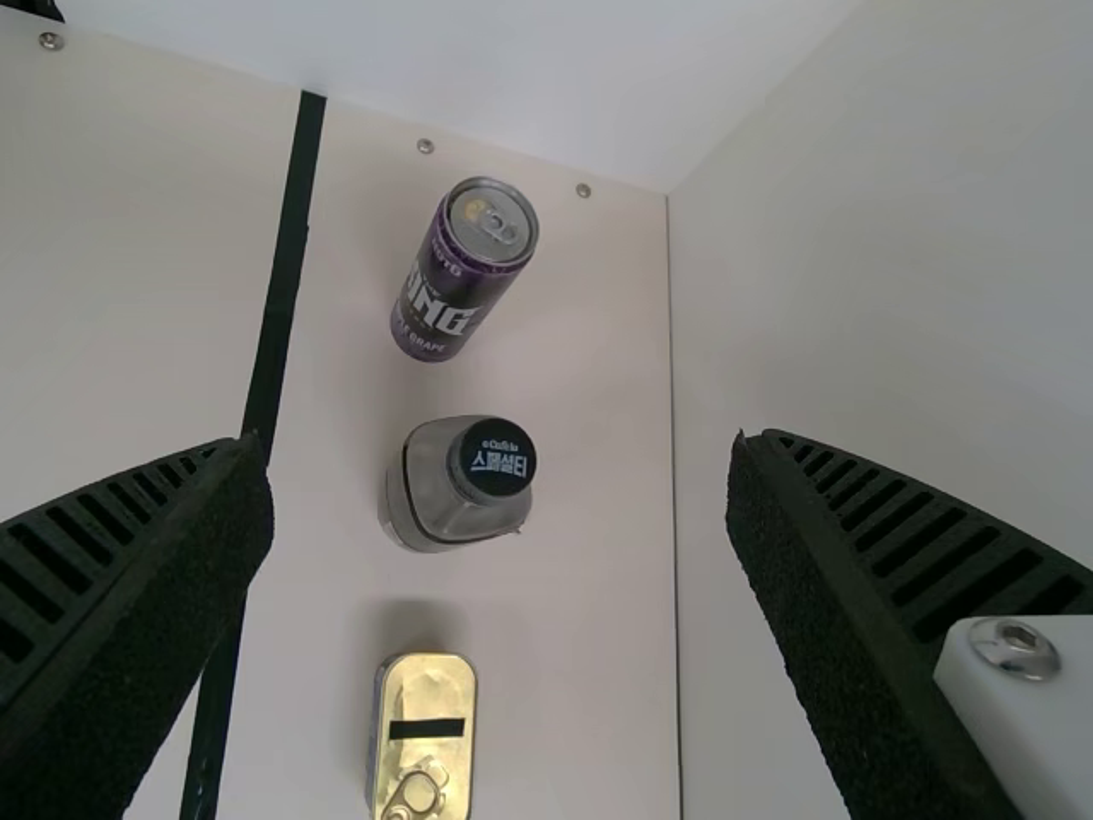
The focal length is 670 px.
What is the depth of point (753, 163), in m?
0.506
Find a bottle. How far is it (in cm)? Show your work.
Position in the image: (461, 487)
Edges: (460, 417), (460, 545)
Span in pixels = 545 - 417 = 128 px
Real span ≈ 6.6 cm
Distance from the camera = focal length × real span / span in pixels = 670 × 6.6 / 128 = 34.5 cm
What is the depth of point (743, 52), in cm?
47.0
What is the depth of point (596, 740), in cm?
46.1
